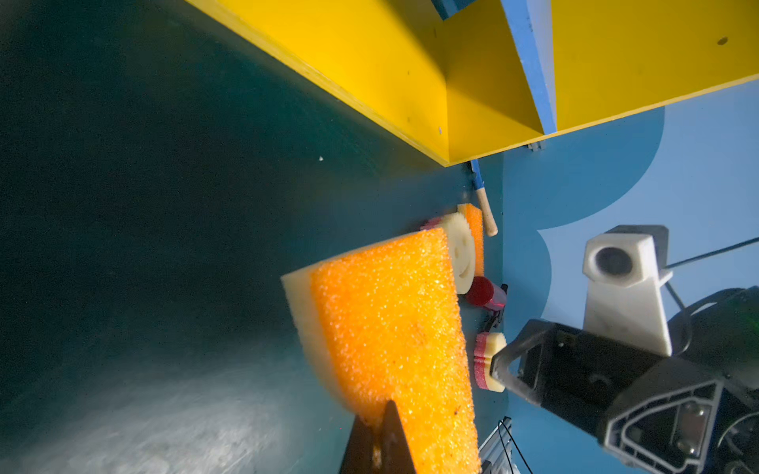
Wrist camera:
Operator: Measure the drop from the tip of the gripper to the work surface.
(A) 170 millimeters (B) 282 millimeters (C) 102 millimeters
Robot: (C) 102 millimeters
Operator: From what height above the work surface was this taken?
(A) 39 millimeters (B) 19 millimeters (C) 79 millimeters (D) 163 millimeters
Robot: (D) 163 millimeters
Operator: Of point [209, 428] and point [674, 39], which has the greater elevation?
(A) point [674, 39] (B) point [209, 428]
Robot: (A) point [674, 39]
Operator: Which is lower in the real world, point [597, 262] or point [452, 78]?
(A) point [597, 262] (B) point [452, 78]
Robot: (B) point [452, 78]
